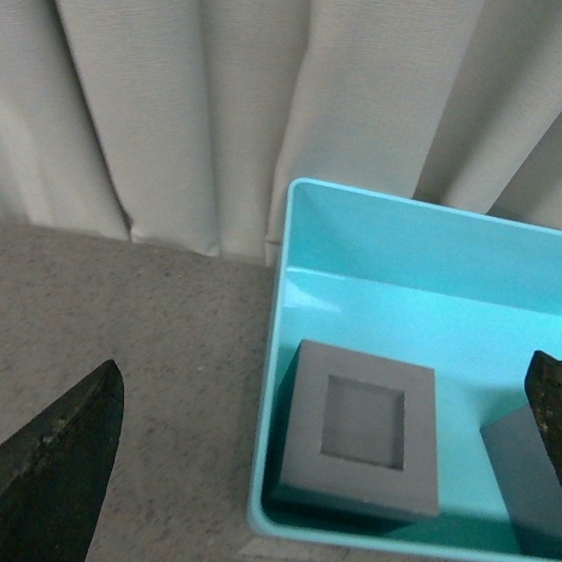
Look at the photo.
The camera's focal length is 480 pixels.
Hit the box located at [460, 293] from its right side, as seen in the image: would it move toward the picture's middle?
Yes
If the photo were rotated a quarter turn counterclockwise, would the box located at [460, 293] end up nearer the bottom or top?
Top
